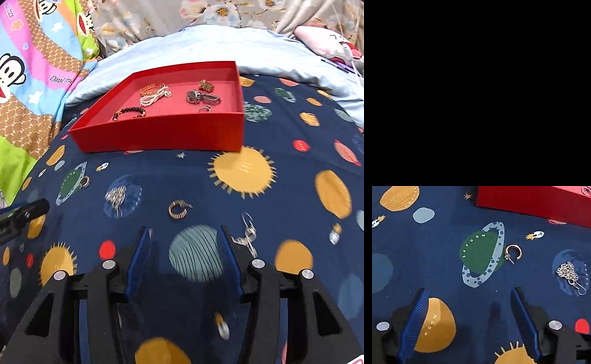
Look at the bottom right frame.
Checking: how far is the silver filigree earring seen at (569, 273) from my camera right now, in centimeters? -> It's roughly 18.0 cm from the lens.
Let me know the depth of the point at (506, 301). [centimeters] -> Roughly 16.0 cm from the viewpoint.
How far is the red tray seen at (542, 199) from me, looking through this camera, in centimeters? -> Somewhere near 17.6 cm.
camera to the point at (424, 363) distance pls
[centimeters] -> Its depth is about 12.8 cm.
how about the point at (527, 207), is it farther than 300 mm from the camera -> No.
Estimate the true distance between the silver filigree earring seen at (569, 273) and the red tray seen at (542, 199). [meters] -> It's about 0.086 m.
